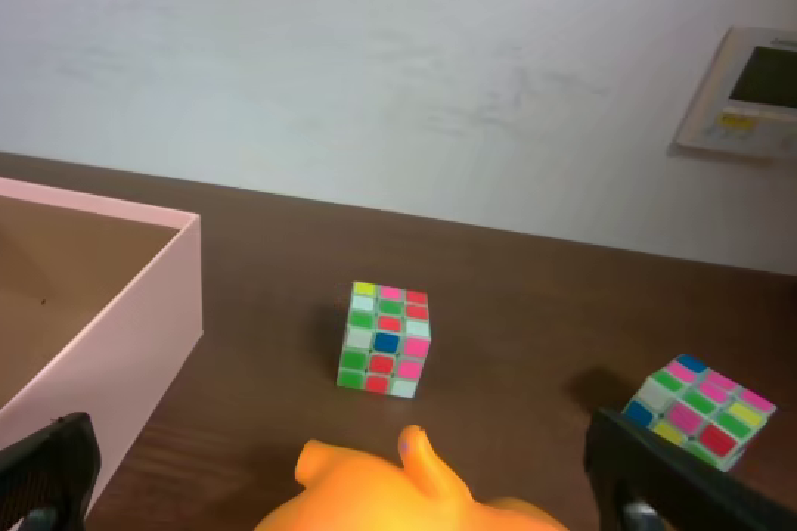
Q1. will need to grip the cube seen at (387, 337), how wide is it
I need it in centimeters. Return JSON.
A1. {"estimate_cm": 5.5}

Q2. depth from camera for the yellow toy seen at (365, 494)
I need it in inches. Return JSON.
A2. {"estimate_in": 8.0}

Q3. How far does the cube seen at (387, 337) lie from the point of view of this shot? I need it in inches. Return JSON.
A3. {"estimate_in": 12.4}

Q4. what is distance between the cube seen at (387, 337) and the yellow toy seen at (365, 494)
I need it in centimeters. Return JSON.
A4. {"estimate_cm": 12.3}

